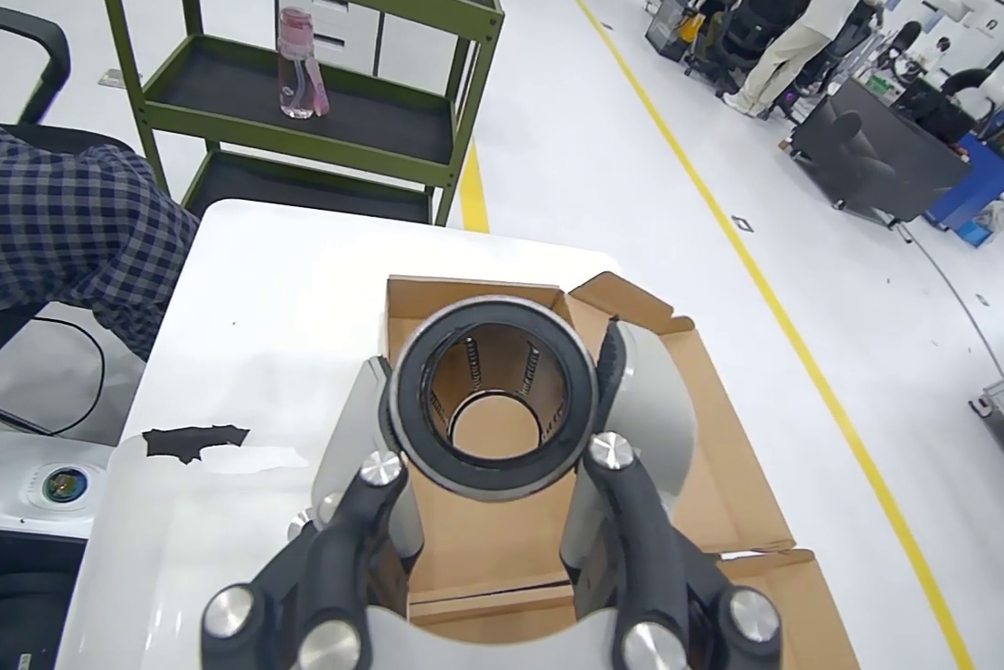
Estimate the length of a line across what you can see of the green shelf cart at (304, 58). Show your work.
Physical size ~ 65.6 cm
Edge pixels: (116, 49), (489, 68)
Size in the image = sqrt((489 - 116)**2 + (68 - 49)**2) = 373 px
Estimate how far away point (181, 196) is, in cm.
119.9
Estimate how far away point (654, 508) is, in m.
0.080
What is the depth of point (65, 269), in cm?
47.9
